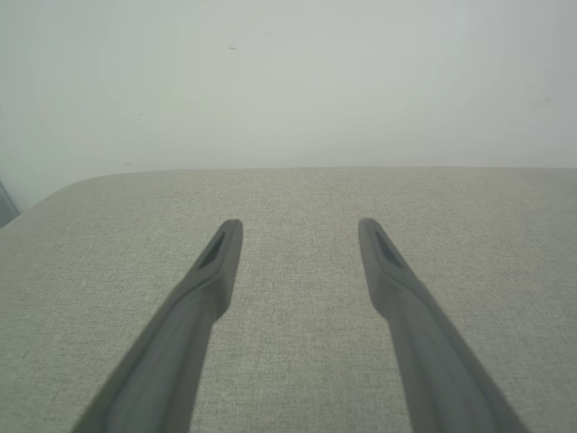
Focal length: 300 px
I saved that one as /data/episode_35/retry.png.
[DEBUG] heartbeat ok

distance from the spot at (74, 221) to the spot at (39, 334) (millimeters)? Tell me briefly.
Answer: Roughly 177 mm.
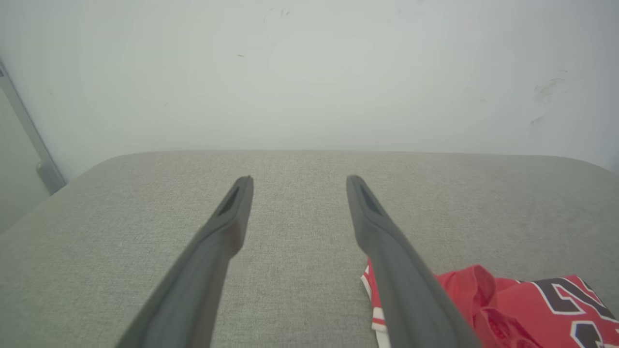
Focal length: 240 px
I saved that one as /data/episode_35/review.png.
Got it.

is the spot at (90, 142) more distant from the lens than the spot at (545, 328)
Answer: Yes
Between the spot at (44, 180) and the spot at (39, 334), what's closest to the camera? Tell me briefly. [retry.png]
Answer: Should be the spot at (39, 334).
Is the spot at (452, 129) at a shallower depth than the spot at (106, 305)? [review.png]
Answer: No
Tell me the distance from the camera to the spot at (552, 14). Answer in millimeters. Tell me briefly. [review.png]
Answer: Roughly 542 mm.
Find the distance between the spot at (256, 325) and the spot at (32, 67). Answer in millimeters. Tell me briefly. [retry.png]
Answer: It comes to 732 mm.
